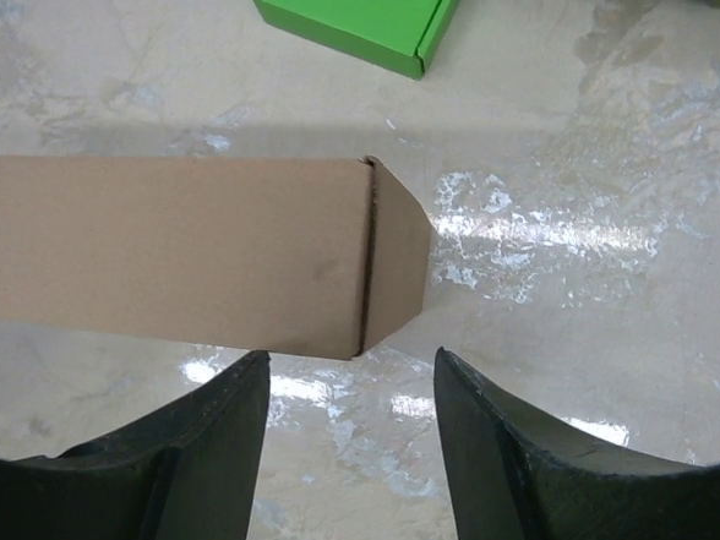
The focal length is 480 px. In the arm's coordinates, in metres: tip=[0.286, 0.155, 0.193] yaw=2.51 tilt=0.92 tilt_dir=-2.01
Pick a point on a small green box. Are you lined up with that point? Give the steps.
Small green box: at (391, 33)
Going straight down, the gripper lands at: (349, 359)
Error right in the image ≈ -0.012 m (measured in the arm's xy plane; from this camera angle, the point appears right of the landing spot)
Error up in the image ≈ 0.187 m
Image right, in the arm's axes = (cos(yaw), sin(yaw)) = (cos(2.51), sin(2.51)) = (-0.807, 0.590)
Image up, in the arm's axes = (-sin(yaw), cos(yaw)) = (-0.590, -0.807)
Move = error right × image right + error up × image up = -0.012 × (-0.807, 0.590) + 0.187 × (-0.590, -0.807) = (-0.101, -0.158) m
Goal = tip + move = (0.286, 0.155) + (-0.101, -0.158) = (0.185, -0.003) m
Distance to move = √((-0.101)² + (-0.158)²) = 0.188 m
Lined up (within 0.02 m)? 0.188 ≥ 0.02, so no
